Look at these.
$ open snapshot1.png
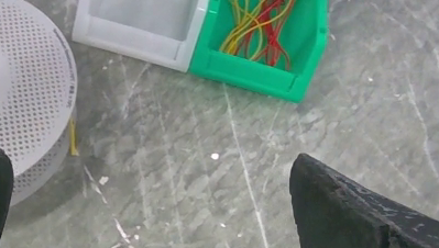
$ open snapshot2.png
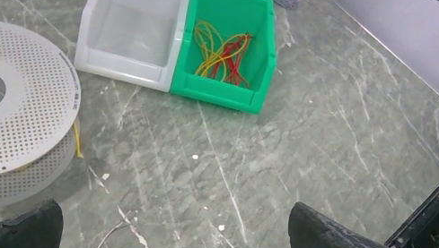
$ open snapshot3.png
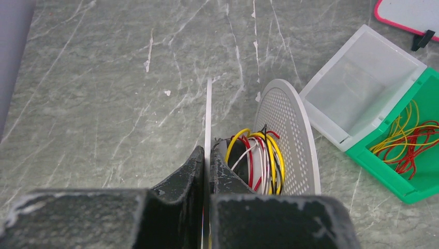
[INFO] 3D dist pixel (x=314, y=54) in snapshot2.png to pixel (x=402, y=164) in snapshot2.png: 229 mm
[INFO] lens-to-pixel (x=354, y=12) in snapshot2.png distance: 856 mm
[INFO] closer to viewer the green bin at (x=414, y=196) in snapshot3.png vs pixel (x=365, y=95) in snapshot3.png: The green bin at (x=414, y=196) in snapshot3.png
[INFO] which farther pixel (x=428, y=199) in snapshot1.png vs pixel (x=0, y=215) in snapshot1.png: Pixel (x=428, y=199) in snapshot1.png
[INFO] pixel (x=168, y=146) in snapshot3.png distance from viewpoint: 415 mm
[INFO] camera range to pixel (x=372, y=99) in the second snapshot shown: 657 mm
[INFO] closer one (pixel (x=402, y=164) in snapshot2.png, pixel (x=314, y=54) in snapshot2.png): Pixel (x=402, y=164) in snapshot2.png
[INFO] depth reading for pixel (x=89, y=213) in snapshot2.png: 392 mm
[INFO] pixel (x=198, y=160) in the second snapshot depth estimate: 477 mm
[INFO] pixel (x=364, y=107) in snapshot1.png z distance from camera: 557 mm
